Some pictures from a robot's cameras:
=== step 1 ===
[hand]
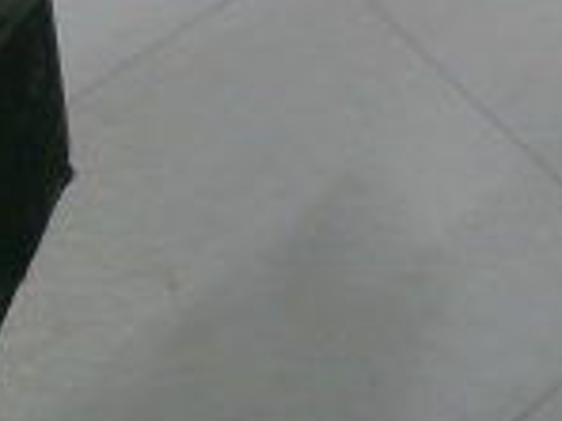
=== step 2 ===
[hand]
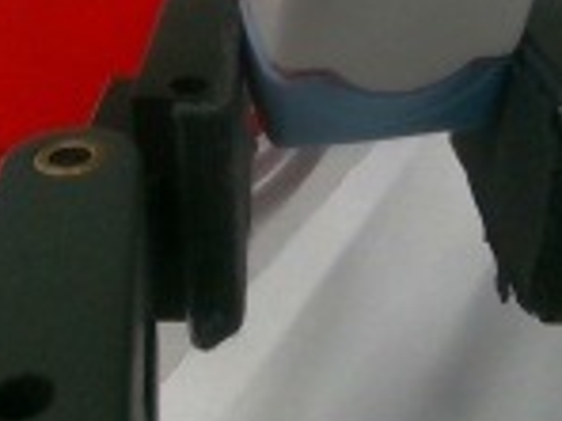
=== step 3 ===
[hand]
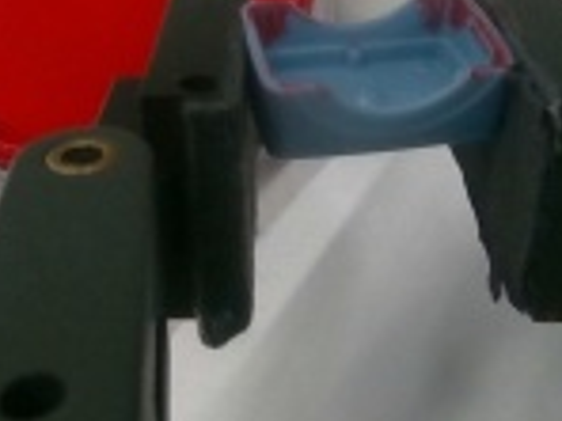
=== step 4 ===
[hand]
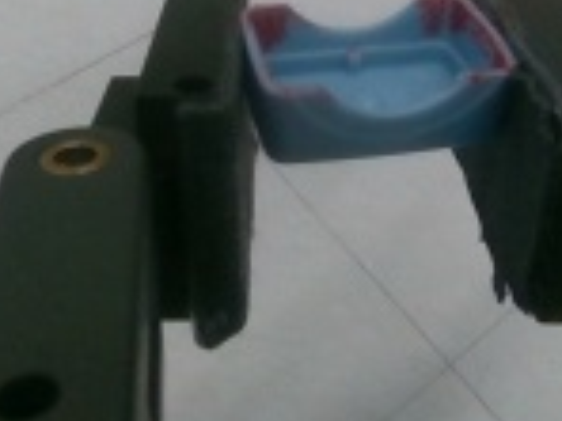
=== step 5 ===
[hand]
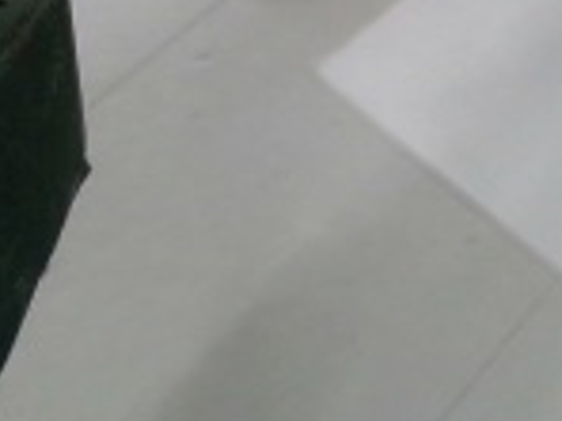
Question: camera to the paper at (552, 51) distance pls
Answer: 7 in

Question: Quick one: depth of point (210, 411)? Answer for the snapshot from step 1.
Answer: 5 in

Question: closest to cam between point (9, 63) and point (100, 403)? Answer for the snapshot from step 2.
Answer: point (100, 403)

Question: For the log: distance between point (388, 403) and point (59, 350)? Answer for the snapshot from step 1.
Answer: 2 in

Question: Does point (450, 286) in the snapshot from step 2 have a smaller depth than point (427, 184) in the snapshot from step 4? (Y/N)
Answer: Y

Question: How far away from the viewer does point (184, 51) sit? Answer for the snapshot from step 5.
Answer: 7 in

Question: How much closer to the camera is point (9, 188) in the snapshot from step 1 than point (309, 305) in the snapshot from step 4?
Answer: 2 in

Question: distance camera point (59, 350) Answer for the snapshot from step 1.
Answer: 5 in

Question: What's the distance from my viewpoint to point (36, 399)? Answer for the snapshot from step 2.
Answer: 2 in

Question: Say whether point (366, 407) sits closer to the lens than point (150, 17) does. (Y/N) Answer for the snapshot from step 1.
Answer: Y

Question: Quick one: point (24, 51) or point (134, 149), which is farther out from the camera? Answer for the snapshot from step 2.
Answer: point (24, 51)

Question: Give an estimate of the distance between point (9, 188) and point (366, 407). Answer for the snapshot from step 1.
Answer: 2 in

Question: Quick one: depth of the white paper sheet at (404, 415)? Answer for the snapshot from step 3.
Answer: 5 in

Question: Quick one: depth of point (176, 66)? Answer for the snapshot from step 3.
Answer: 3 in

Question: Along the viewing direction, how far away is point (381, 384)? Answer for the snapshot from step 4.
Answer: 6 in

